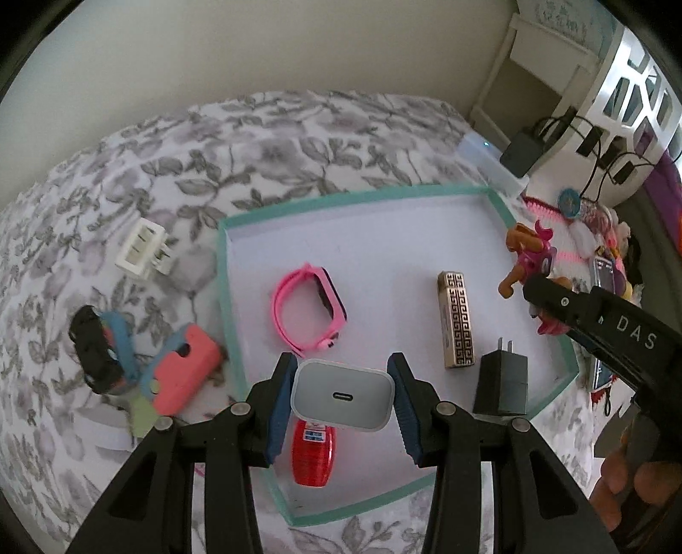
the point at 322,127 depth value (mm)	301
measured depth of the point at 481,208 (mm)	270
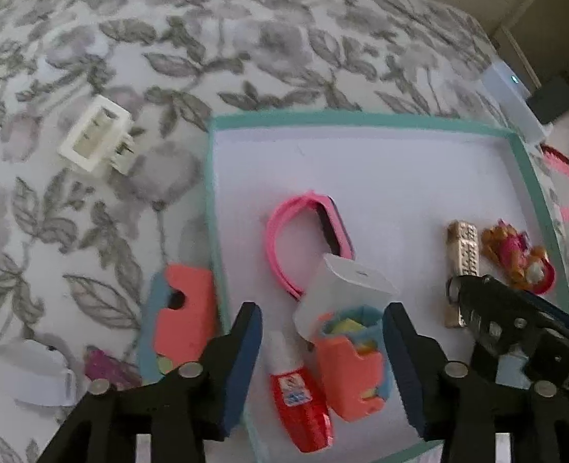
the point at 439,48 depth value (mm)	308
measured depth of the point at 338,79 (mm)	257
